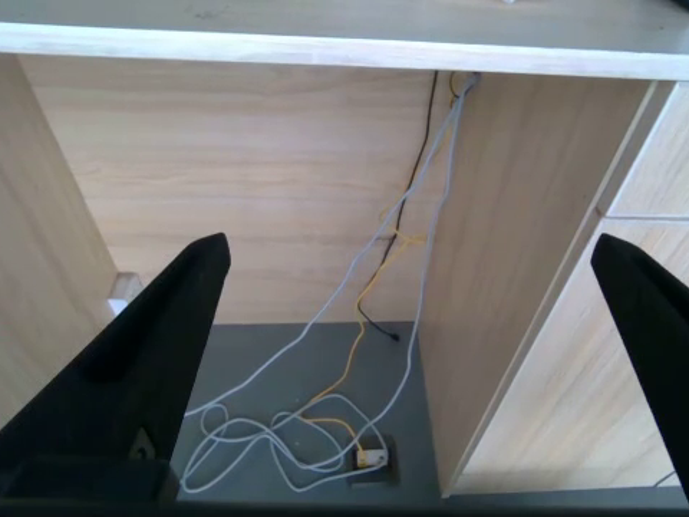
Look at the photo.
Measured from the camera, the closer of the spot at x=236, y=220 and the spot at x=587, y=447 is the spot at x=587, y=447.
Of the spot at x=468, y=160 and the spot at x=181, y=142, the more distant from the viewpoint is the spot at x=181, y=142.
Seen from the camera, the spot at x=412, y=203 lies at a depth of 40.2 inches.
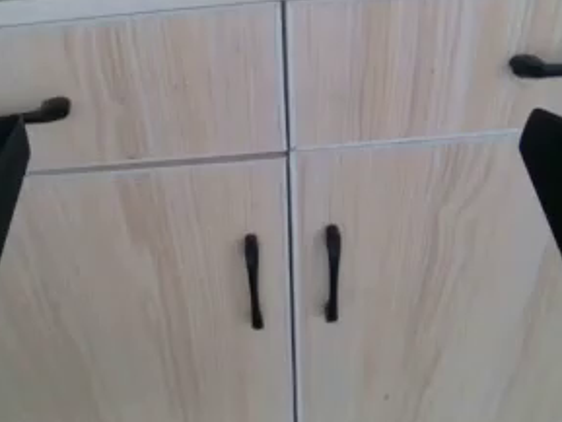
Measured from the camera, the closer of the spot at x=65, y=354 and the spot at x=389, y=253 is the spot at x=389, y=253.
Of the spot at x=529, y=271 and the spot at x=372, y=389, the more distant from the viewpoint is the spot at x=372, y=389.
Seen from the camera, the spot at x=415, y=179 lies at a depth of 21.2 inches.
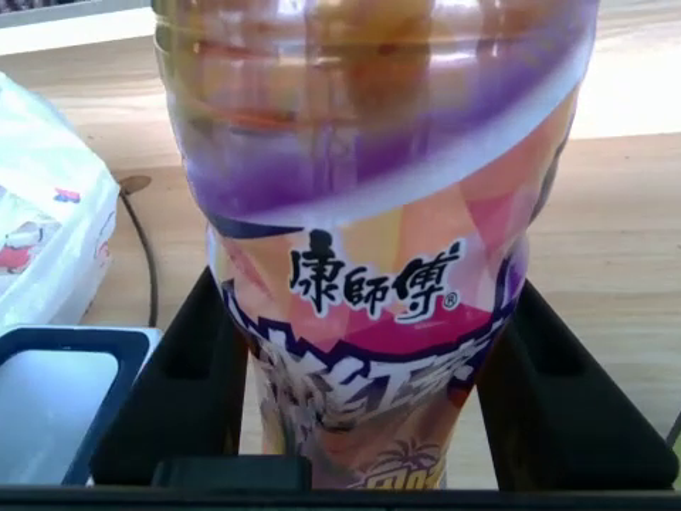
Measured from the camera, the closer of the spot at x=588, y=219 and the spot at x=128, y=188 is the spot at x=588, y=219.
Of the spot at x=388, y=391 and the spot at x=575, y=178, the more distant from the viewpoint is the spot at x=575, y=178.
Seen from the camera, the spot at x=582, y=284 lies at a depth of 11.8 inches.
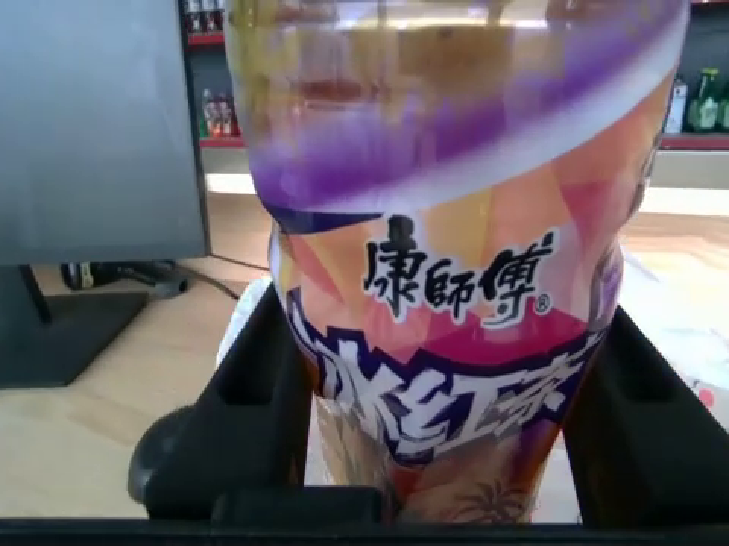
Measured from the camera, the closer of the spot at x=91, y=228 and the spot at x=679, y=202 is the spot at x=679, y=202.
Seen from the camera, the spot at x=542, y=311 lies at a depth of 2.8 inches.
